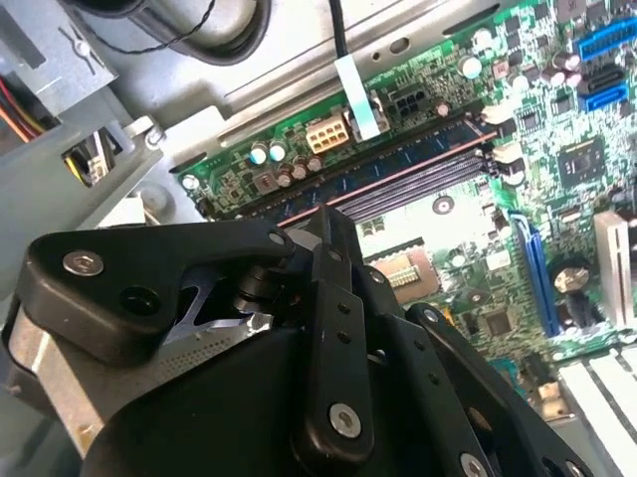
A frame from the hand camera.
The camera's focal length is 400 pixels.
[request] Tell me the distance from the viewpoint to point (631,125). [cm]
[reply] 19.3
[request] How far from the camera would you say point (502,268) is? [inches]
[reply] 9.6
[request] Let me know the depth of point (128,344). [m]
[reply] 0.064
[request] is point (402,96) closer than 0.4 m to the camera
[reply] yes
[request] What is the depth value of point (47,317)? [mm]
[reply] 65
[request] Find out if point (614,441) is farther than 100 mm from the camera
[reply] yes
